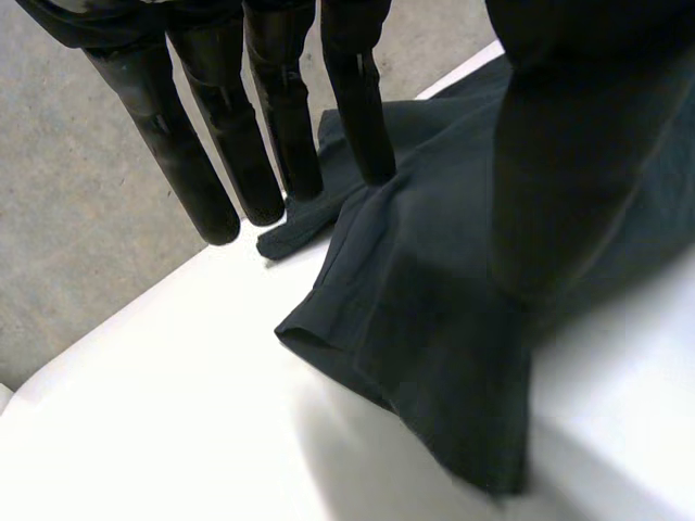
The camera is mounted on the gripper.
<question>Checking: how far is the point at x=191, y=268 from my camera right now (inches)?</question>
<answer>About 25.0 in.</answer>
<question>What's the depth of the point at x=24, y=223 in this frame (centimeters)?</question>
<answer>Maybe 59.0 cm.</answer>
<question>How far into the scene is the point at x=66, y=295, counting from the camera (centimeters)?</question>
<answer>Approximately 63.3 cm.</answer>
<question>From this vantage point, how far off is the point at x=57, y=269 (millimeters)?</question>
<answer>Estimated at 619 mm.</answer>
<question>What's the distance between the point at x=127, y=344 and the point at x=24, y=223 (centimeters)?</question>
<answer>approx 25.7 cm</answer>
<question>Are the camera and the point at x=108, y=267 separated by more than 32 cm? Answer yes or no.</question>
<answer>yes</answer>
